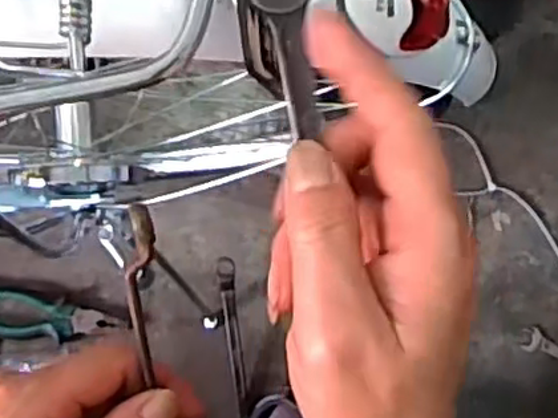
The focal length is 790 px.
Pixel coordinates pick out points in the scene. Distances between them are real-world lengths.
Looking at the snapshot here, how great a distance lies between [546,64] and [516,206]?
0.592 ft

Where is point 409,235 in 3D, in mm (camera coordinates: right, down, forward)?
(41, 9, 248)

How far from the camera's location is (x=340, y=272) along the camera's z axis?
243 mm

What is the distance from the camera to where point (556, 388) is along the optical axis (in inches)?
36.62

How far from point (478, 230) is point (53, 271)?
19.62 inches

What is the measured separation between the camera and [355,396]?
0.240 m

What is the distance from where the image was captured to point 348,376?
0.239 m

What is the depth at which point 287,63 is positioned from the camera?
0.891 feet

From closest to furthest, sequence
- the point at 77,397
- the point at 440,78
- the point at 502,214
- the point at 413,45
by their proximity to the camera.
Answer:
the point at 77,397, the point at 413,45, the point at 440,78, the point at 502,214

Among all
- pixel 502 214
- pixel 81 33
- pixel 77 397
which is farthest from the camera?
pixel 502 214

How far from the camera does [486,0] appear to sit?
963mm

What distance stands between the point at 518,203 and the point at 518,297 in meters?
0.114

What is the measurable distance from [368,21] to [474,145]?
641 mm

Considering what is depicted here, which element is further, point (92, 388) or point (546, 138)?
point (546, 138)

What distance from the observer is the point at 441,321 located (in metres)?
0.241

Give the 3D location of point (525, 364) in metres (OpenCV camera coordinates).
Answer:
(0.292, 0.185, 0.928)

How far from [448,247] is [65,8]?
14.7 cm

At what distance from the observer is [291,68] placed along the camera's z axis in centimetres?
27.2

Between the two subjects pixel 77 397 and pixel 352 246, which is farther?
pixel 77 397

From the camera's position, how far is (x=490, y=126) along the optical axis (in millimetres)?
983

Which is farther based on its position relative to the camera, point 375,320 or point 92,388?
point 92,388

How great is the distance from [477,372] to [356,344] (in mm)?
735

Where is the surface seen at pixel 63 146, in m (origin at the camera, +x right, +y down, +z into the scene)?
(-0.166, -0.047, 0.606)
